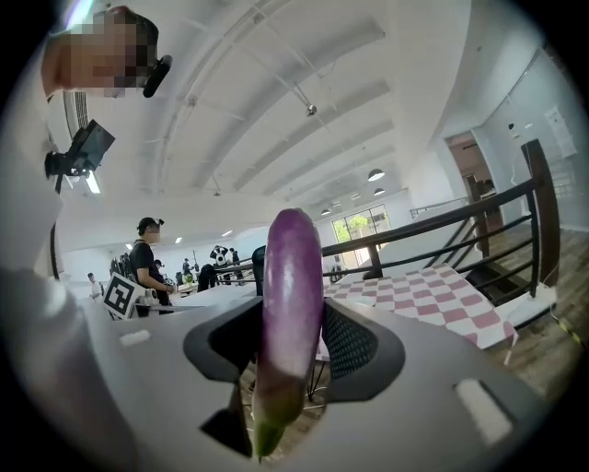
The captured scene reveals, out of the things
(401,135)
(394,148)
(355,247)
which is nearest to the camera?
(355,247)

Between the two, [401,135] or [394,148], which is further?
[394,148]

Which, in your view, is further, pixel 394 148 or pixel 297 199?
pixel 297 199

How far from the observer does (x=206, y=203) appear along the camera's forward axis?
458.0 cm

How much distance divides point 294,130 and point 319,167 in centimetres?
196.1

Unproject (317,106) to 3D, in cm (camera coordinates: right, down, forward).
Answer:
(55.7, -286.4, 251.8)

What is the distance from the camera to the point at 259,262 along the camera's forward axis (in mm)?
1372

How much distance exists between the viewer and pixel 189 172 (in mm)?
3208

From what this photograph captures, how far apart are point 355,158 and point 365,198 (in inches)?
84.59

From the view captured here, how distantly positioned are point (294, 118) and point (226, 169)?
2409mm

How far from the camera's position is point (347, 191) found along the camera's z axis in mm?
6359

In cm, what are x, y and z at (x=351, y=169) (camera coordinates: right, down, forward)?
(233.3, -256.1, 514.7)

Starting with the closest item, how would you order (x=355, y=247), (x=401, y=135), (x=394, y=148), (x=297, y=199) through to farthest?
(x=355, y=247)
(x=401, y=135)
(x=394, y=148)
(x=297, y=199)

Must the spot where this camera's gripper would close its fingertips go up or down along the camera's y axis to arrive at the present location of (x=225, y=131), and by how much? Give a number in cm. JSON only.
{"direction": "up", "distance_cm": 228.8}

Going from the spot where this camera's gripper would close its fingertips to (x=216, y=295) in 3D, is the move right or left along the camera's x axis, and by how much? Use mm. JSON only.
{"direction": "left", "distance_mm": 971}

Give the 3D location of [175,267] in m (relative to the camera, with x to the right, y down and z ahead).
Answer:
(-4.975, 1.492, 4.754)

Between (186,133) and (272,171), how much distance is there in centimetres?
297.7

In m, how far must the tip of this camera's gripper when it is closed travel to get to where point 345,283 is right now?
1.017

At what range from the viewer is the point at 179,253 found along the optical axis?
4.930 meters

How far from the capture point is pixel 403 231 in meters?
0.816

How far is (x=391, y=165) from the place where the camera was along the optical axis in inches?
195.44

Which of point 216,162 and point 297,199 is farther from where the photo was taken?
point 297,199

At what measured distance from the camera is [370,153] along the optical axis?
14.687 feet

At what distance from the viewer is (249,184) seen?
498.6 centimetres

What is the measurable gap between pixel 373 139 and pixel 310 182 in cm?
304.1

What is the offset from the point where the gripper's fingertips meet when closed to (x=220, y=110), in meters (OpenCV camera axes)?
(-1.376, -2.365, 1.847)

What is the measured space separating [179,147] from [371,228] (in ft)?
24.113
